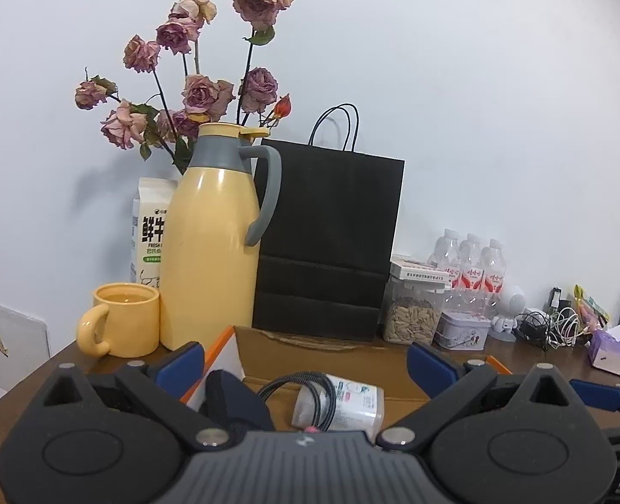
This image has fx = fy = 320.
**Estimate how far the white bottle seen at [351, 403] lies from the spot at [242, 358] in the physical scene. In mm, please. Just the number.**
144

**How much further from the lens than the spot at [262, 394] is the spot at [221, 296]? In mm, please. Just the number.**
104

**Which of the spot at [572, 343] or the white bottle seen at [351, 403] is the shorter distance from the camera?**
white bottle seen at [351, 403]

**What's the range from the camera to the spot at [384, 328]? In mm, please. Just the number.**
575

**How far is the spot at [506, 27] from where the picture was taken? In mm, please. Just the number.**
601

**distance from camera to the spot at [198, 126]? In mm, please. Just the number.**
420

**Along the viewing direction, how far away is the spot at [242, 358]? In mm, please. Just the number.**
354

